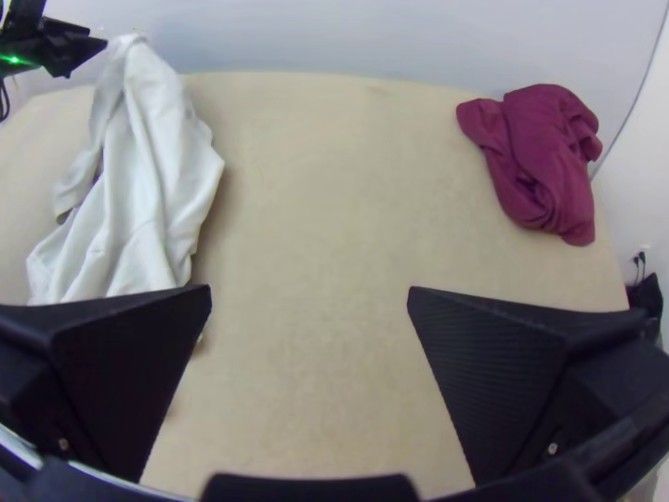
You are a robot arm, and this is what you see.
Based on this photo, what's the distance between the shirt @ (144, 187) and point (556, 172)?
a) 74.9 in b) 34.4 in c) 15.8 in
c)
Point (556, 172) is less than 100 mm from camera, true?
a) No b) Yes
a)
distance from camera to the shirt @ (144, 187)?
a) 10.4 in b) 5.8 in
a)
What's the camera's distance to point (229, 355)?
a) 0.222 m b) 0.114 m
a)
